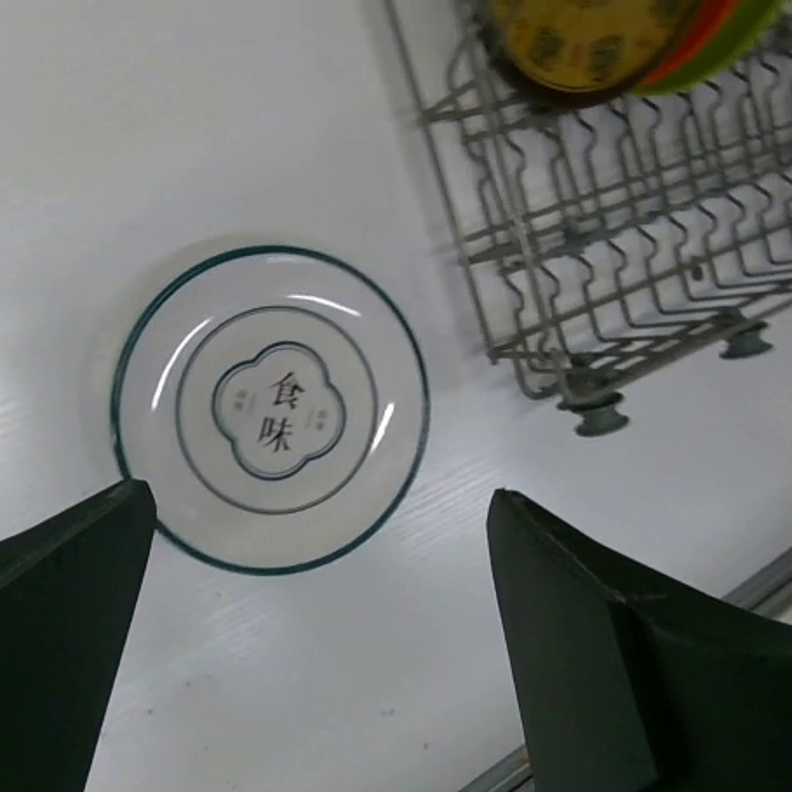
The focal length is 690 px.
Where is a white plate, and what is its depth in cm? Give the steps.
Pixel: (270, 392)
Endpoints: (184, 275), (359, 542)
Apparent span = sqrt((359 - 184)^2 + (542 - 275)^2) = 319 px
Physical span: about 17.8 cm
Depth = focal length * physical span / apparent span = 690 * 17.8 / 319 = 38.5 cm
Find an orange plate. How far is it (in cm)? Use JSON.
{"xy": [693, 44], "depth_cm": 34.9}
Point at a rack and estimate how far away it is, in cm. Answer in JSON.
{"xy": [634, 234], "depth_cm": 47.0}
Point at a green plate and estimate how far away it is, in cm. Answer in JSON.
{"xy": [731, 44], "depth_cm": 35.8}
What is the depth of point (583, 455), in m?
0.476
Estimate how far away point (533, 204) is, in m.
0.440
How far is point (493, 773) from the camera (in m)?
0.473
